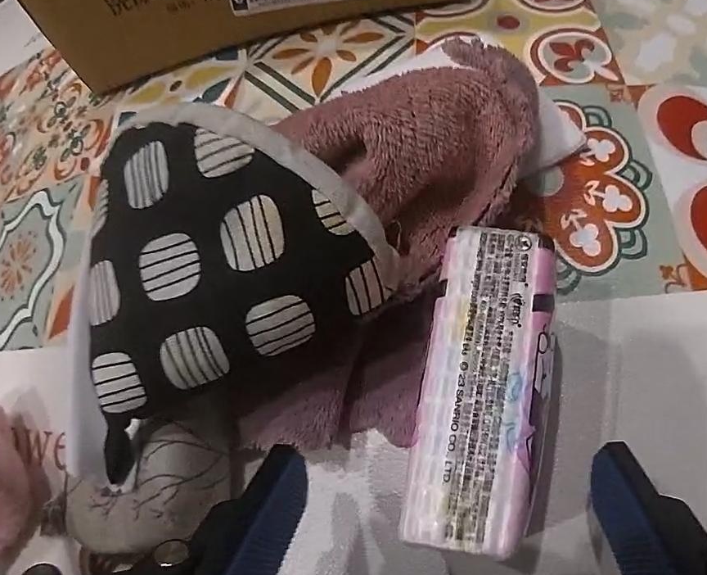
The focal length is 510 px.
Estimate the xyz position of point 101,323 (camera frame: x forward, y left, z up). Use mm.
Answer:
(125, 69, -9)

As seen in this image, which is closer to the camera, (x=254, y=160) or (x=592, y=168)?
(x=254, y=160)

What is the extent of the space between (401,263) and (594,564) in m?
0.103

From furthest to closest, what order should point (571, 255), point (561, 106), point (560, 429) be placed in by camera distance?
1. point (561, 106)
2. point (571, 255)
3. point (560, 429)

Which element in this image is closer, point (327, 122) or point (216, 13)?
point (327, 122)

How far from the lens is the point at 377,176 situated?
0.452 ft

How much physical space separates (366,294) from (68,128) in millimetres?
272

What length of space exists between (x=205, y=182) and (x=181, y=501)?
0.286 feet

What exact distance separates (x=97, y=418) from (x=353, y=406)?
0.297 feet

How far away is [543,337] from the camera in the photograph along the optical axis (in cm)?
10.0

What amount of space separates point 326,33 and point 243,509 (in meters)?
0.231

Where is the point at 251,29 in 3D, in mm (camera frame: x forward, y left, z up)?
(241, 59, 137)

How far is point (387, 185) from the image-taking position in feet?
0.457

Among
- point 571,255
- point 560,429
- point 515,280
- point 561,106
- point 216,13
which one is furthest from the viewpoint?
point 216,13

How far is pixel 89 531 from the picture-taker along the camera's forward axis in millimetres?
146

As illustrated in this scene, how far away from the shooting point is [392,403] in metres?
0.151

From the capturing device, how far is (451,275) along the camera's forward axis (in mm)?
108

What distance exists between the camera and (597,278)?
5.94 inches

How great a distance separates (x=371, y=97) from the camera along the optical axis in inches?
5.64

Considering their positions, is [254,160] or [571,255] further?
[571,255]

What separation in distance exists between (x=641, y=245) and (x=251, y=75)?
20.1cm

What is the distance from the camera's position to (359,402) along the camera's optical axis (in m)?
0.153

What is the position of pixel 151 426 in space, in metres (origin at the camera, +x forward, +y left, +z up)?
(0.137, 0.061, -0.039)
